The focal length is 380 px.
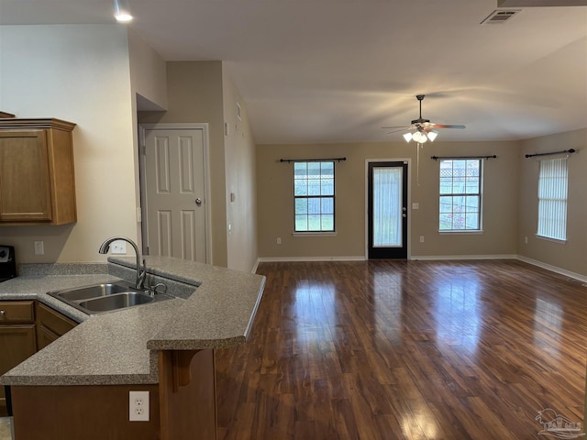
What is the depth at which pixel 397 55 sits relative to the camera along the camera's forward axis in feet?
12.0

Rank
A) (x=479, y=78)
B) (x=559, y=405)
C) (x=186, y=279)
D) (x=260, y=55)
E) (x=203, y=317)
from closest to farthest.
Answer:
(x=203, y=317), (x=186, y=279), (x=559, y=405), (x=260, y=55), (x=479, y=78)

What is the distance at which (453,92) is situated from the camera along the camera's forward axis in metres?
5.09

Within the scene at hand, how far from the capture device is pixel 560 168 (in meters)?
6.44

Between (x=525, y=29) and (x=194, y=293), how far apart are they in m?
3.32

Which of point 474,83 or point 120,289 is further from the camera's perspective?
point 474,83

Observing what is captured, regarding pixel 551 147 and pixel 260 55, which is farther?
pixel 551 147

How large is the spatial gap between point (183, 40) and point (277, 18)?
87cm

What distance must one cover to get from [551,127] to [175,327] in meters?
7.11

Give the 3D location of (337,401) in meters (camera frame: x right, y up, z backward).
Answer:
(0.31, -1.27, -2.65)

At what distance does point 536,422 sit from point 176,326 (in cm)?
237

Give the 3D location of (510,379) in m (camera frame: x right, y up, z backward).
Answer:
(1.66, -1.22, -2.92)

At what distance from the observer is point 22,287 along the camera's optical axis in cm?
246

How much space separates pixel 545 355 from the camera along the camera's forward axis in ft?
10.9

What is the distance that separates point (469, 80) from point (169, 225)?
12.6 feet

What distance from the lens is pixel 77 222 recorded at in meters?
2.88

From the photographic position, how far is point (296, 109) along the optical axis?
583cm

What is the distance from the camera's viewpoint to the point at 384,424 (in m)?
2.38

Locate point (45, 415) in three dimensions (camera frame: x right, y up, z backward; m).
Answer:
(-0.87, -0.69, -1.33)

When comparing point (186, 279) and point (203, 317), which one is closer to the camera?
point (203, 317)

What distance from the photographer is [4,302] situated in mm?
2289

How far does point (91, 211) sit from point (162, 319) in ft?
4.85

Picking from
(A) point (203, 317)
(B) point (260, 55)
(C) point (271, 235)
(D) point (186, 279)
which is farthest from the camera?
(C) point (271, 235)
